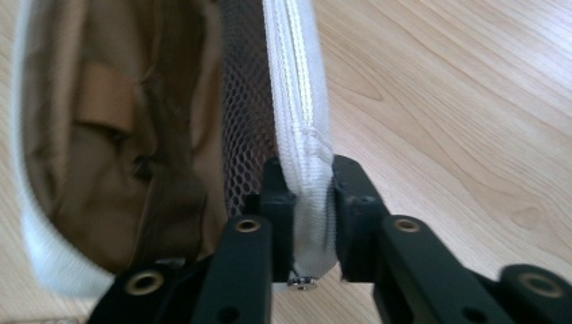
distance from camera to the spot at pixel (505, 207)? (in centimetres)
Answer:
~16.4 cm.
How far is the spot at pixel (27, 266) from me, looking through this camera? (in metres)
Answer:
~0.189 m.
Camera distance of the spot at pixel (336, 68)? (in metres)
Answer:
~0.200 m.
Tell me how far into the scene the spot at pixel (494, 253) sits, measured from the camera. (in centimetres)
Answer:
~15.9 cm.
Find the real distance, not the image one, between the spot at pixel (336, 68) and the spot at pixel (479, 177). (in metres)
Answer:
~0.111 m.
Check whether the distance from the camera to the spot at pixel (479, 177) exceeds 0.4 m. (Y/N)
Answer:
N.
